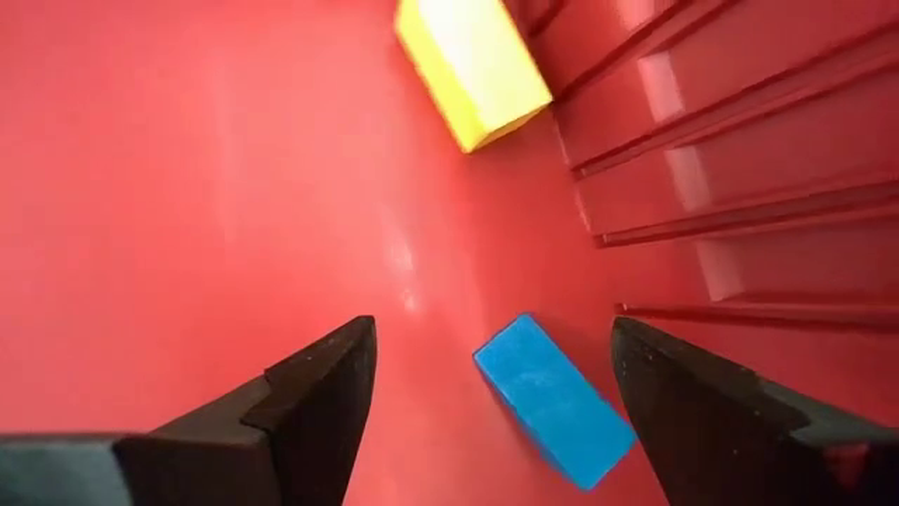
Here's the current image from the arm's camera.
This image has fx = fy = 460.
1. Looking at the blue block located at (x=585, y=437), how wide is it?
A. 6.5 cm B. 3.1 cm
B
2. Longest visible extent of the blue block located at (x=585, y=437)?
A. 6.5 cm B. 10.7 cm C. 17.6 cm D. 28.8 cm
A
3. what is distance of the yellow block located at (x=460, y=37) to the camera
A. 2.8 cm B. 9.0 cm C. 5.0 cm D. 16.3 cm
D
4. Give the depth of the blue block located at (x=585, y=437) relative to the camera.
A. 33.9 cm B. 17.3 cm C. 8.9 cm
B
